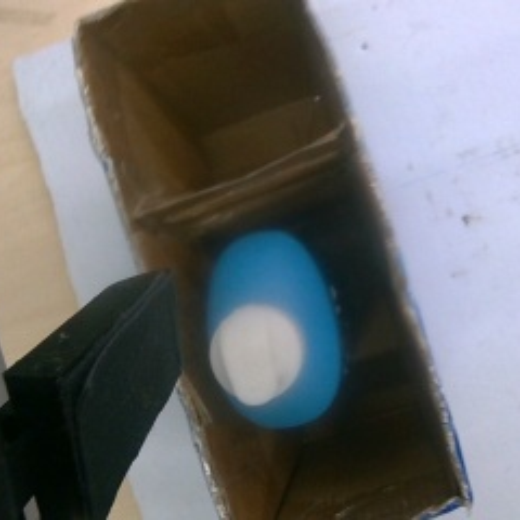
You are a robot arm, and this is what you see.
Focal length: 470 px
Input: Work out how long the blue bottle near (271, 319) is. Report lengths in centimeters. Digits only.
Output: 8.0
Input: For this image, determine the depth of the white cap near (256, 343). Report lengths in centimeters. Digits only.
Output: 15.9
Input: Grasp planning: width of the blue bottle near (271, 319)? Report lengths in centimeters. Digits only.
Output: 5.1
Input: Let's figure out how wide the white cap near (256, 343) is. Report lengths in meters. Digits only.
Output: 0.032
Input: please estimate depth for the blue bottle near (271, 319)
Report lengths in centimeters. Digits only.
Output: 16.5
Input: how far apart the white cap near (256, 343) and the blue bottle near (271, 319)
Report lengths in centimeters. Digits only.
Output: 1.0
